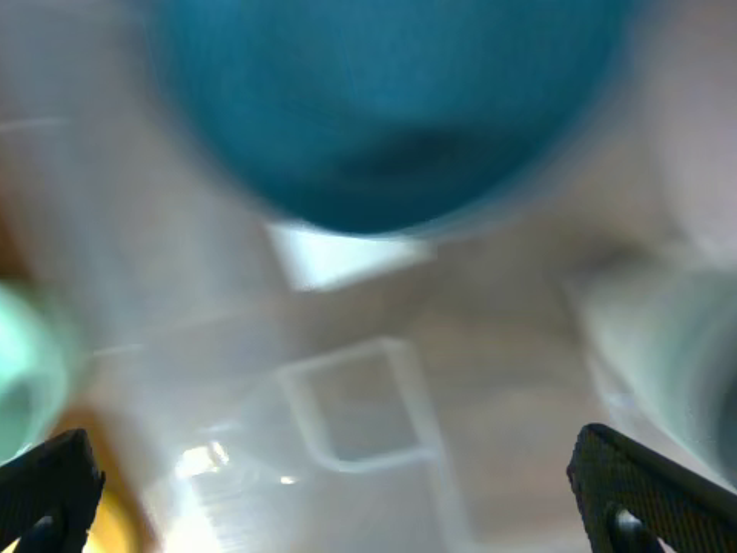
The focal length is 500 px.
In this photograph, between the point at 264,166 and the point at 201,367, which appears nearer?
the point at 264,166

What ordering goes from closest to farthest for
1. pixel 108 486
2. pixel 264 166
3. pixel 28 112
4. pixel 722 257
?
pixel 264 166, pixel 722 257, pixel 28 112, pixel 108 486

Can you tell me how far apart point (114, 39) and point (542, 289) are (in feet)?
0.948

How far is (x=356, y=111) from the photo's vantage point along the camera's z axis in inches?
10.10

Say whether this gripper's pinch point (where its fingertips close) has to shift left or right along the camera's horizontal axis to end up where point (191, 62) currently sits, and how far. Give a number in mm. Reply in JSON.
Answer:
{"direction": "left", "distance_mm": 82}

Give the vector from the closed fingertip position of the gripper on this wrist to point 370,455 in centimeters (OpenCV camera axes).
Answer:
(0.7, 7.9, 22.0)

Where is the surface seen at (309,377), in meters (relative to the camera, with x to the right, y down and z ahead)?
(-0.037, 0.063, 0.310)

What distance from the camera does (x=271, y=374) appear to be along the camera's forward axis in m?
0.312

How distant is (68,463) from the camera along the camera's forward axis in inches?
3.24

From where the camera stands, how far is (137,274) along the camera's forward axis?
0.309m

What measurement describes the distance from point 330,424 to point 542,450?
129 mm

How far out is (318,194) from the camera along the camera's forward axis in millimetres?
234

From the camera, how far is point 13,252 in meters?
0.314

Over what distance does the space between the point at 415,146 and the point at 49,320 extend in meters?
0.263

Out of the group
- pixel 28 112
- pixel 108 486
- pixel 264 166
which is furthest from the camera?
pixel 108 486

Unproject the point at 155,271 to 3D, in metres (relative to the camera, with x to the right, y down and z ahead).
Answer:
(-0.134, -0.003, 0.307)

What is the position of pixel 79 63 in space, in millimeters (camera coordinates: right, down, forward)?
(-174, -128, 289)

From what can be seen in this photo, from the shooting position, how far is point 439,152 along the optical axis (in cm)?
24.7

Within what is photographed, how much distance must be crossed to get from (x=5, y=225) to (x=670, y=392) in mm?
377

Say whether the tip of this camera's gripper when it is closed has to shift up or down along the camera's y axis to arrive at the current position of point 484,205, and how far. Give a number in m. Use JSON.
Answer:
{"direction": "up", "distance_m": 0.063}

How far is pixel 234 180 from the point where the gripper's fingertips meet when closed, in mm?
162

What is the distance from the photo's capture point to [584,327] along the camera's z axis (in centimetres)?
28.9

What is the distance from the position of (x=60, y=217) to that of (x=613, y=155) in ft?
1.083

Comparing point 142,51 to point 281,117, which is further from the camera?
point 142,51

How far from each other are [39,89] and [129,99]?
0.198 ft

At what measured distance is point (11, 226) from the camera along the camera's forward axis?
0.311 m

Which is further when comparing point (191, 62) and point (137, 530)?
point (137, 530)
